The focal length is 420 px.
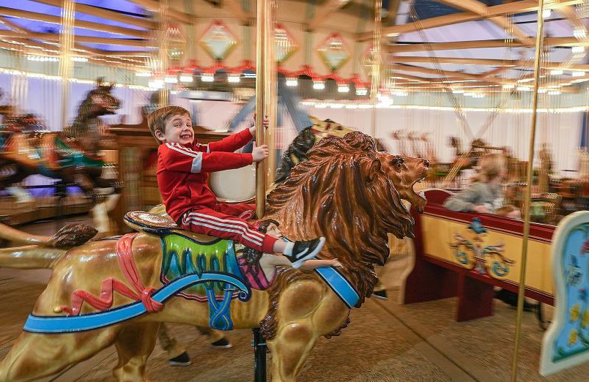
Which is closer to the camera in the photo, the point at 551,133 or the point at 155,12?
the point at 155,12

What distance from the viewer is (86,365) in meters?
2.78

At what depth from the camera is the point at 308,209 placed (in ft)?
6.49

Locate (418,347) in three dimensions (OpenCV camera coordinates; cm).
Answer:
(91, 113, 297)

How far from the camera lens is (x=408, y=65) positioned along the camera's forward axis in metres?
10.3

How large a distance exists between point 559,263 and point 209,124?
590 cm

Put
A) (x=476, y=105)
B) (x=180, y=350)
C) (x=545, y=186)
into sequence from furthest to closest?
(x=476, y=105) > (x=545, y=186) > (x=180, y=350)

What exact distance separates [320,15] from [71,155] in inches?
191

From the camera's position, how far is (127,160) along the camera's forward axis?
14.8ft

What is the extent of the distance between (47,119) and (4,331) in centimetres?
526

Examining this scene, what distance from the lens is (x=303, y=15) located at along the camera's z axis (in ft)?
25.5

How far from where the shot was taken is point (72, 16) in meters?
5.42

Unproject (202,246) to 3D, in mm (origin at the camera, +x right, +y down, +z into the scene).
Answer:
(-406, 248, 1912)

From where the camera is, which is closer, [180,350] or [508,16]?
[180,350]

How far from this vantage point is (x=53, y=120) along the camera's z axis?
330 inches

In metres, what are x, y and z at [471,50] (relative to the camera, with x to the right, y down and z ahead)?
(4.39, -3.49, 10.12)

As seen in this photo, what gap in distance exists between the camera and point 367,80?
8176 millimetres

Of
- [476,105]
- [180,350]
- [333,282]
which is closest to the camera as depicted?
[333,282]

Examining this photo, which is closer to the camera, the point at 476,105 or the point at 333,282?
the point at 333,282

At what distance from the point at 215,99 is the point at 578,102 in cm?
760

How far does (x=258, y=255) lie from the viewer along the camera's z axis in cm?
188

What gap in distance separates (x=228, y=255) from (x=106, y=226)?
14.3 ft

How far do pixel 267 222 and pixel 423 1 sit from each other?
7127 millimetres
